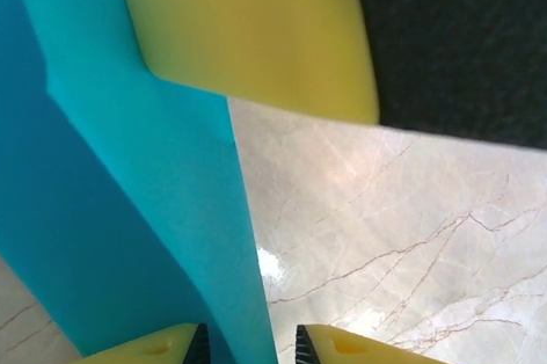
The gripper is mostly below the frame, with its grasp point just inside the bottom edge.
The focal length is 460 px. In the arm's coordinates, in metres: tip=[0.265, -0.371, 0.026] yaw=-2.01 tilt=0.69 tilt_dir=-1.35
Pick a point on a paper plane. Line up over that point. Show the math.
Paper plane: at (115, 186)
Where the gripper would land: (248, 345)
Gap right in the image ≈ -0.027 m
Gap up in the image ≈ 0.034 m
Image right, in the arm's axes = (cos(yaw), sin(yaw)) = (cos(-2.01), sin(-2.01)) = (-0.425, -0.905)
Image up, in the arm's axes = (-sin(yaw), cos(yaw)) = (0.905, -0.425)
Move = gap right × image right + gap up × image up = -0.027 × (-0.425, -0.905) + 0.034 × (0.905, -0.425) = (0.042, 0.010) m
Goal = tip + move = (0.265, -0.371) + (0.042, 0.010) = (0.307, -0.361) m
Distance to move = √(0.042² + 0.010²) = 0.043 m
Lined up before moving (within 0.02 m)? 0.043 ≥ 0.02, so no
